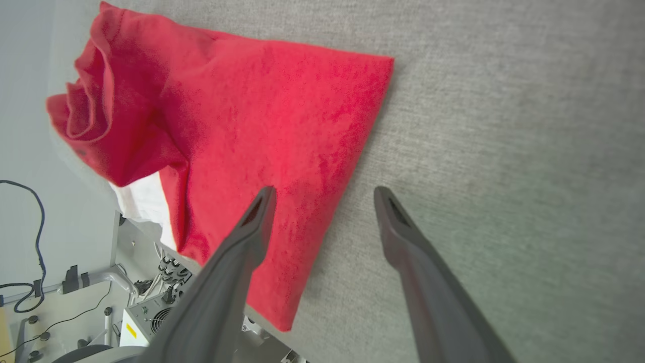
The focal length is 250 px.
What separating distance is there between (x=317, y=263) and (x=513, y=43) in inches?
5.52

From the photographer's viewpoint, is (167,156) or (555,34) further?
(167,156)

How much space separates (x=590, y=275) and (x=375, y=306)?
9.1cm

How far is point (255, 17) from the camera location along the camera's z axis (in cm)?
15.0

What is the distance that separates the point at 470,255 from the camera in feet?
0.35

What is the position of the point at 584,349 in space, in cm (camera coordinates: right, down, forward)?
(10.4, 6.7, 8.9)

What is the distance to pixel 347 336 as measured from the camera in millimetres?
147

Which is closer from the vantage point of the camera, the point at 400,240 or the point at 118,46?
the point at 400,240

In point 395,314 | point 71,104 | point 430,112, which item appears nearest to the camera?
point 430,112

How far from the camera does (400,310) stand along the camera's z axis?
125mm

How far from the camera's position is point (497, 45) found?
0.09m

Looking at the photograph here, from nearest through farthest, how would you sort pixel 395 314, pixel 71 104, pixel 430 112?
pixel 430 112 → pixel 395 314 → pixel 71 104

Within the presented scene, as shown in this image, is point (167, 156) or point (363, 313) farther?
point (167, 156)

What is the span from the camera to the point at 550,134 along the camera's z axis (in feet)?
0.29

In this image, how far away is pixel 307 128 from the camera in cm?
12.6

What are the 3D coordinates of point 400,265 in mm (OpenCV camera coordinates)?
(27, 29, 81)

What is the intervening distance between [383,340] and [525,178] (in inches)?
4.27

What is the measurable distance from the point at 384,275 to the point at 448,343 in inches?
2.84

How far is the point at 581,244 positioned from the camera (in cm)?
8.6

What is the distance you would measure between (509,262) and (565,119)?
0.06 m

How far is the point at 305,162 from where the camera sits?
12.9 centimetres

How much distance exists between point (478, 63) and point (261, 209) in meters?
0.10

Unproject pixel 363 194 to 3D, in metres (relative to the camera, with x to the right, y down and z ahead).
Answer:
(0.022, 0.008, 0.126)
